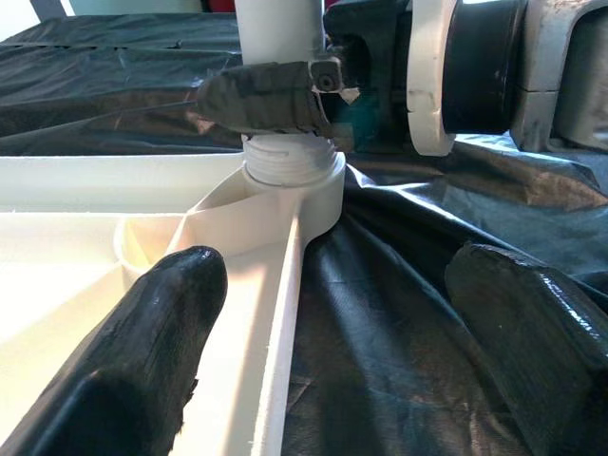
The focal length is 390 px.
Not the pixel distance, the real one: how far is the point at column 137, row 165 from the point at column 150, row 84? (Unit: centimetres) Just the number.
18.1
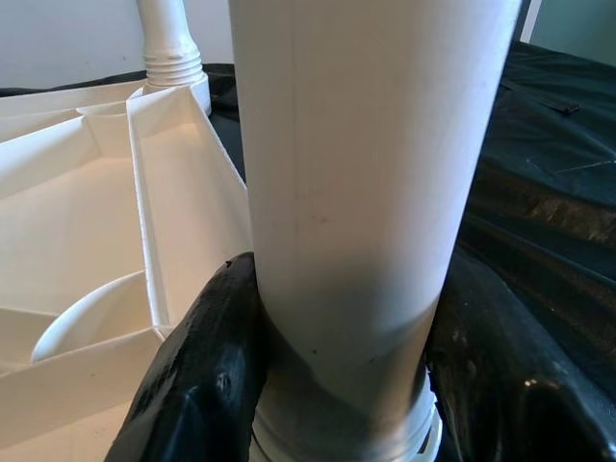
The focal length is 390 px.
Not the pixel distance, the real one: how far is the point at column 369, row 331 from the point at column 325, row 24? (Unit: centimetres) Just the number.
4.7
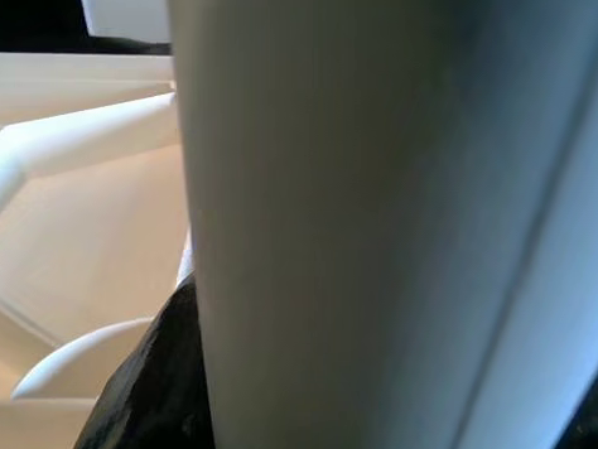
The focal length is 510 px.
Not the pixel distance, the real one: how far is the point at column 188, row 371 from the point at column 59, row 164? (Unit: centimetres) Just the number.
28.0
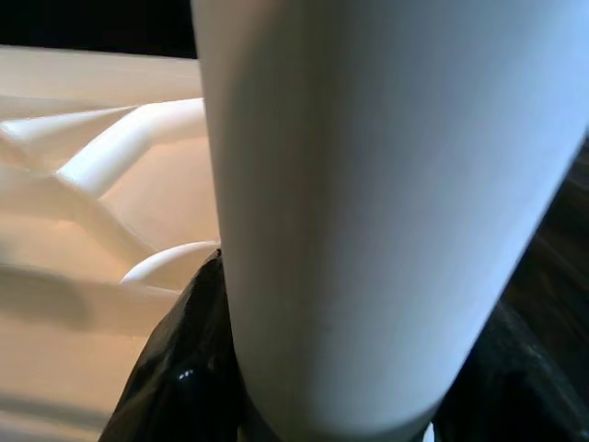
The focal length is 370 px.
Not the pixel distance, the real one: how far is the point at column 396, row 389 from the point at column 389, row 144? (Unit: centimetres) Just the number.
3.5
